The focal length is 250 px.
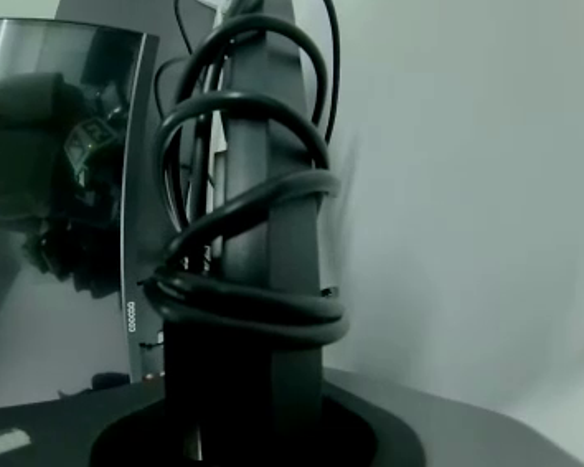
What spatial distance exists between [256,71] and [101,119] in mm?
204

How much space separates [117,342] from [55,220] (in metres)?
0.165

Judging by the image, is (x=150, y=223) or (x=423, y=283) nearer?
(x=423, y=283)

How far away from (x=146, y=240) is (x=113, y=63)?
0.655 ft

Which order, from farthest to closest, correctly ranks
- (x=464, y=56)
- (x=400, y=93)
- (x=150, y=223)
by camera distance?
(x=150, y=223) > (x=400, y=93) > (x=464, y=56)

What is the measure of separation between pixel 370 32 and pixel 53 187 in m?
0.284

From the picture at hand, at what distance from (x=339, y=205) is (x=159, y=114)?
23.1 centimetres

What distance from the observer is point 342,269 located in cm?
15.4

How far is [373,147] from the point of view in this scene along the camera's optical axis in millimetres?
136

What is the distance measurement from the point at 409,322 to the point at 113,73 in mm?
299

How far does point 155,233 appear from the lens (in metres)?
0.311

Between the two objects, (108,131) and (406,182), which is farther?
(108,131)

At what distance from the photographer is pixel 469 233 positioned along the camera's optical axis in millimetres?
100

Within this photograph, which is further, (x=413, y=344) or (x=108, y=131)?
(x=108, y=131)

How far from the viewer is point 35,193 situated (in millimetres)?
158

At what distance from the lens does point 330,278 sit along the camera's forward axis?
0.529 feet

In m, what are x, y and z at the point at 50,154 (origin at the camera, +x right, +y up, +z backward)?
(-0.215, 0.073, -0.158)

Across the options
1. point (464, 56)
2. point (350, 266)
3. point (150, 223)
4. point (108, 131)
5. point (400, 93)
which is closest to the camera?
point (464, 56)

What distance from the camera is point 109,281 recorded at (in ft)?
0.743

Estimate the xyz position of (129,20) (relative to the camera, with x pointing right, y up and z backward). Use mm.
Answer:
(-222, 307, -245)

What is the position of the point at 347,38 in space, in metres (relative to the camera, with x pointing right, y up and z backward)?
(0.040, 0.129, -0.142)

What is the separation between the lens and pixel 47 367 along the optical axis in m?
0.194

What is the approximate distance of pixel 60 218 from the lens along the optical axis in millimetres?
179
